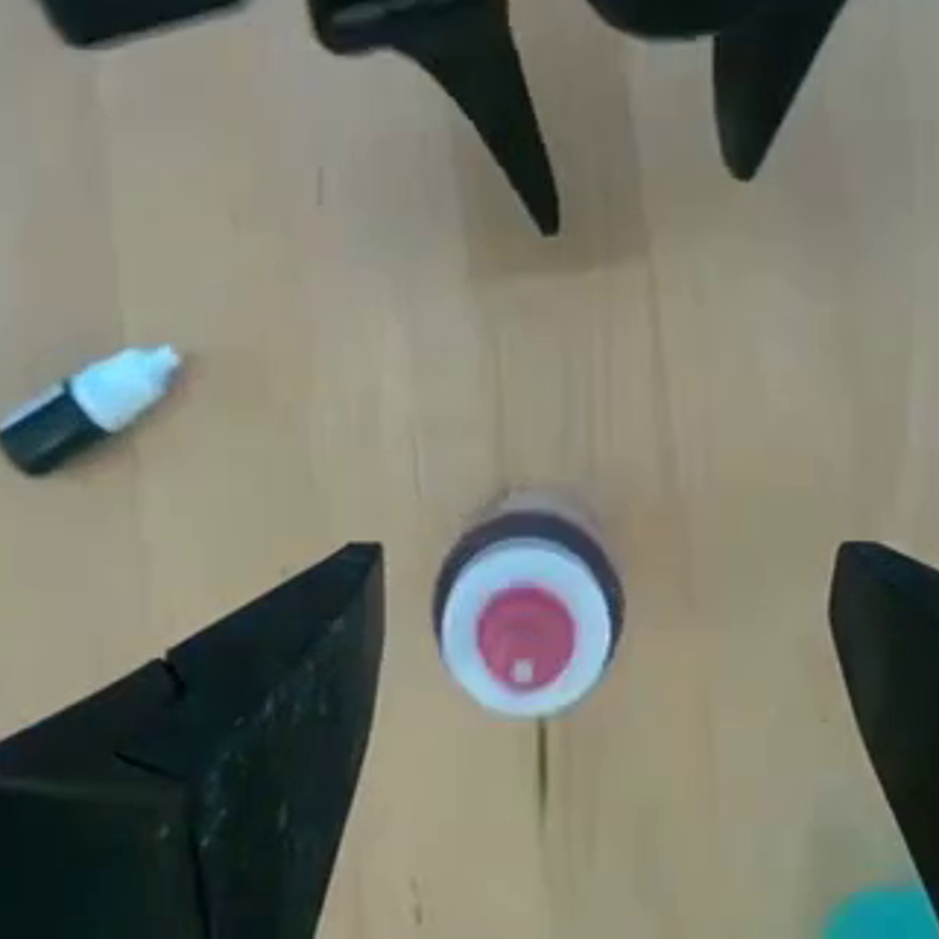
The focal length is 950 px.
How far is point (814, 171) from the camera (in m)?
0.244
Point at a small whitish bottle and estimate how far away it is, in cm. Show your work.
Pixel: (106, 396)
Edges: (8, 454), (177, 355)
Size in pixels = √((177 − 8)² + (454 − 355)²) = 196 px
Actual size ≈ 4.8 cm
Depth = focal length × actual size ÷ size in pixels = 950 × 4.8 ÷ 196 = 23.3 cm
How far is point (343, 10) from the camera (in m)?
0.145
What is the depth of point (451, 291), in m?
0.248
